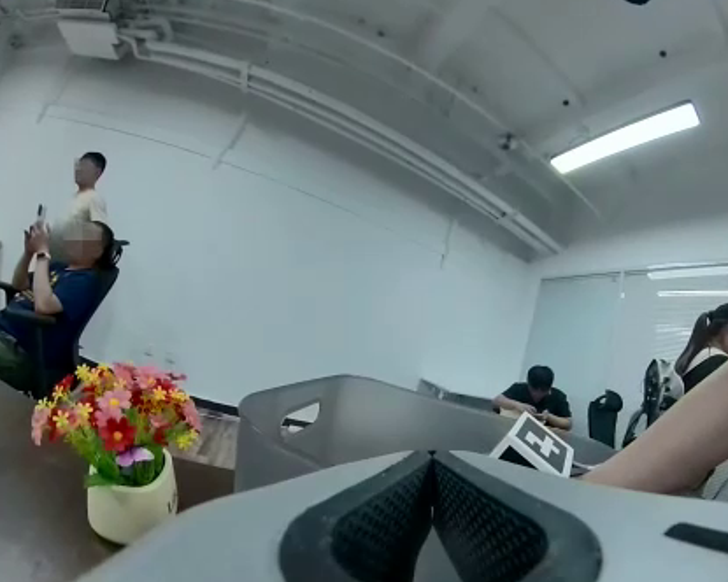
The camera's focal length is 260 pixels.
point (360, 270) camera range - 2.62 meters
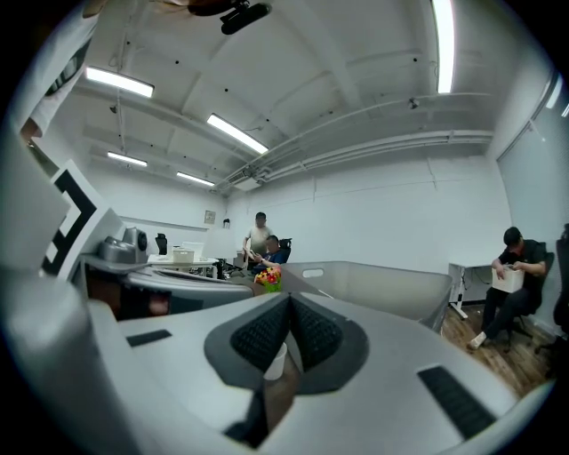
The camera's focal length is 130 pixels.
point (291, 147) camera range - 3.04 meters
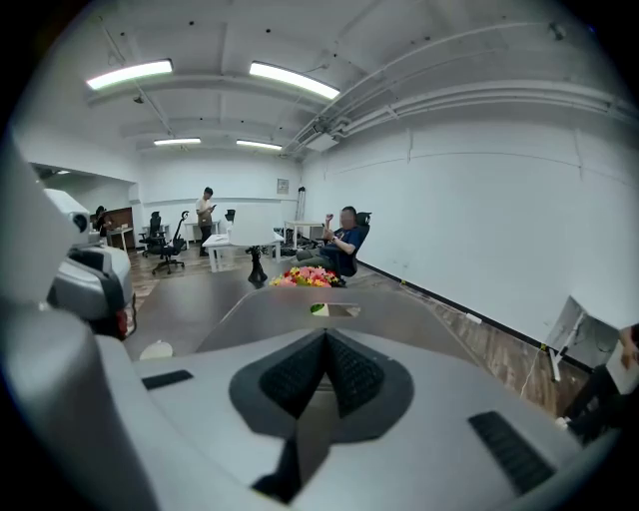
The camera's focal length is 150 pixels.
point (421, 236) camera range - 2.10 meters
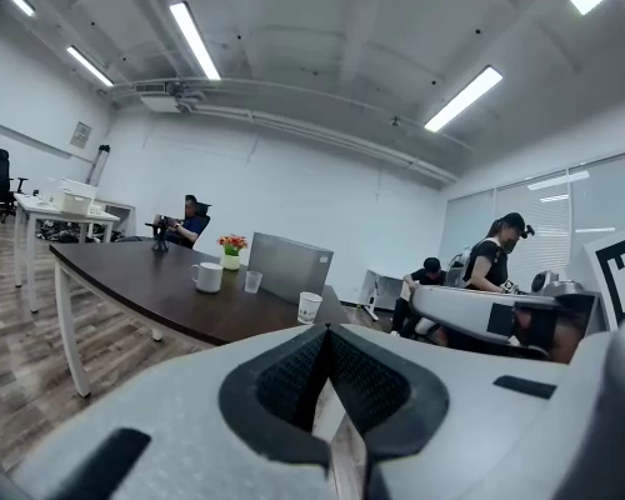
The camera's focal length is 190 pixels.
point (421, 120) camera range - 2.53 meters
